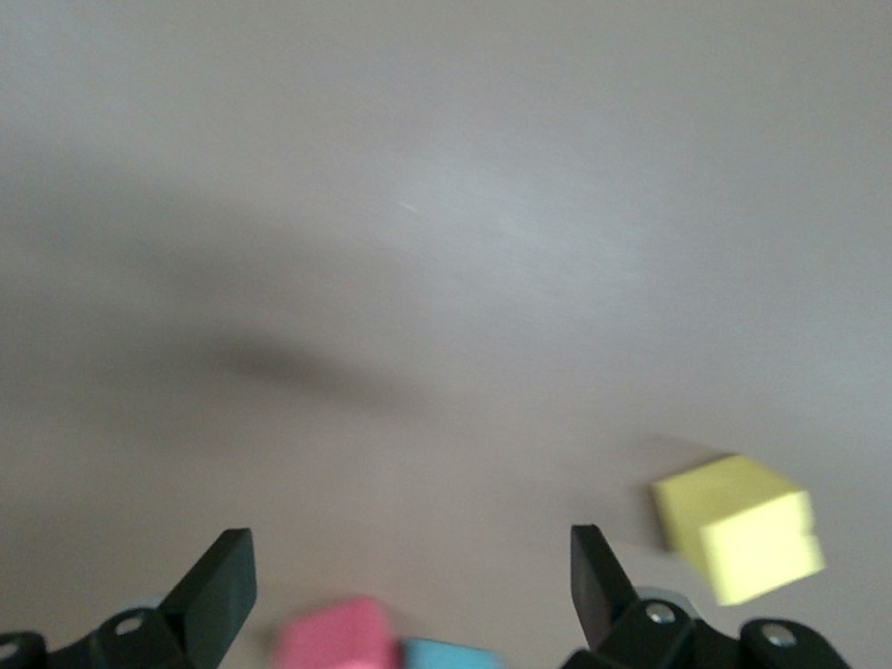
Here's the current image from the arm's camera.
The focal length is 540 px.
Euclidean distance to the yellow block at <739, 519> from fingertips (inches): 9
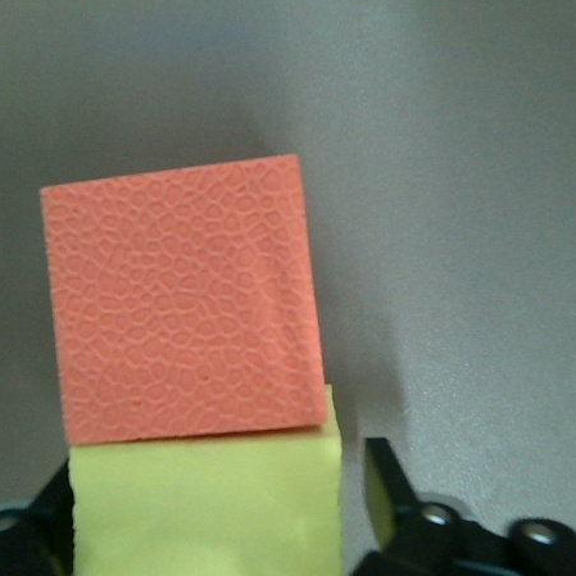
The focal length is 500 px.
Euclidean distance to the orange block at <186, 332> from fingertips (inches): 3
